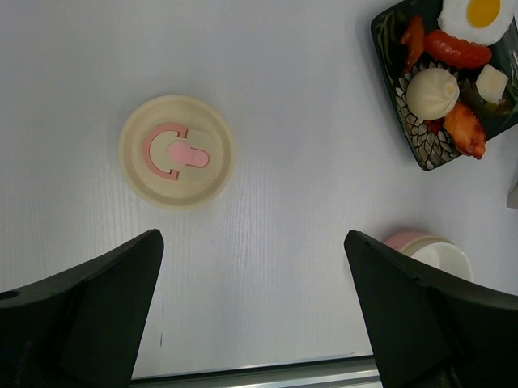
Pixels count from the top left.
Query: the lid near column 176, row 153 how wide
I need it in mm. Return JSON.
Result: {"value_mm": 112}
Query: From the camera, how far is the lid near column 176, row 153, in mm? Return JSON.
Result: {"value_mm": 314}
